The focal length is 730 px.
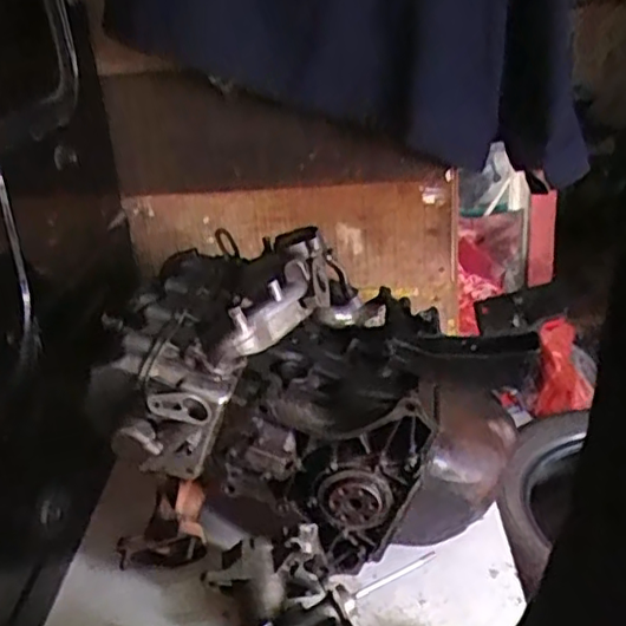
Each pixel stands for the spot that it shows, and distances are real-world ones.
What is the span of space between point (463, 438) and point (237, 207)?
1.628ft

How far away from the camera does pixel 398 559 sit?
0.868 metres

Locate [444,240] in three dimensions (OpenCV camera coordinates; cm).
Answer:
(21.1, -11.6, 117.1)

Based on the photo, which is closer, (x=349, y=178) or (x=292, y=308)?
(x=292, y=308)

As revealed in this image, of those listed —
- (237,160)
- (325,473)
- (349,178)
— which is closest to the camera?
(325,473)

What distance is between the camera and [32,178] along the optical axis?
100.0 cm

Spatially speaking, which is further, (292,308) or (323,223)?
(323,223)

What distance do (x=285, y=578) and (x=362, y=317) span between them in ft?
1.125

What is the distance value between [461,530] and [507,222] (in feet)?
5.861

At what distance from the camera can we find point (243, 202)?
1.122 meters

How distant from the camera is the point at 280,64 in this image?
1118 mm

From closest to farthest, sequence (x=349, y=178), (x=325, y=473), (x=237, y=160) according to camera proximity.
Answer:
(x=325, y=473)
(x=349, y=178)
(x=237, y=160)

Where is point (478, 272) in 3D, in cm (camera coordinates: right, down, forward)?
(54.5, -13.4, 239.9)

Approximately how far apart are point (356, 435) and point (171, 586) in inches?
12.98

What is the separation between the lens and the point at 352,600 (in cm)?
80.6

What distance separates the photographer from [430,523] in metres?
0.845

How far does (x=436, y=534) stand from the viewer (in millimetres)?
867

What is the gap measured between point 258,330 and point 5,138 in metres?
0.357

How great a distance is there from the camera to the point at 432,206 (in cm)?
114.0

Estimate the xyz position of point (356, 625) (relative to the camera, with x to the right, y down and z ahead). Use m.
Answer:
(0.049, 0.352, 0.820)

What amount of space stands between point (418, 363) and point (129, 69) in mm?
595

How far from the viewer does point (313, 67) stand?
1197 millimetres
